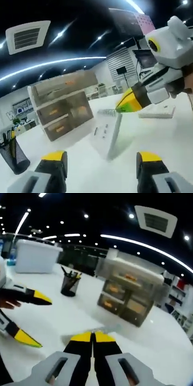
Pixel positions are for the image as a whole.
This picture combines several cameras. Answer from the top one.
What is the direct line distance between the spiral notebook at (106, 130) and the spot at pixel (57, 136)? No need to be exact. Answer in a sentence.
A string stretched from the spiral notebook at (106, 130) to the spot at pixel (57, 136) would measure 23cm.
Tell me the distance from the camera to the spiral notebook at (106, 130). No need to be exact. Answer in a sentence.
By my estimate, the spiral notebook at (106, 130) is 19cm from the camera.
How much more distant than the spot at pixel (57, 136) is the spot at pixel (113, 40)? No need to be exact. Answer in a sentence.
The distance from the camera to the spot at pixel (113, 40) minus the distance to the spot at pixel (57, 136) comes out to 353cm.
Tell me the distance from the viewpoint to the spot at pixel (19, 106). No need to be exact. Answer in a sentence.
The distance between the lens and the spot at pixel (19, 106) is 384cm.
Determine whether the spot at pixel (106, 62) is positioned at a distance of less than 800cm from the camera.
yes
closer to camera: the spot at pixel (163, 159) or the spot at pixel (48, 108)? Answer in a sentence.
Of the spot at pixel (163, 159) and the spot at pixel (48, 108), the lower depth value goes to the spot at pixel (163, 159).
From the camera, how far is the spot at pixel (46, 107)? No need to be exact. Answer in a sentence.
The camera is separated from the spot at pixel (46, 107) by 32cm.
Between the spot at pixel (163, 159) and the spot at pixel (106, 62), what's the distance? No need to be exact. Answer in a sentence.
The 3D distance between the spot at pixel (163, 159) and the spot at pixel (106, 62) comes to 592cm.
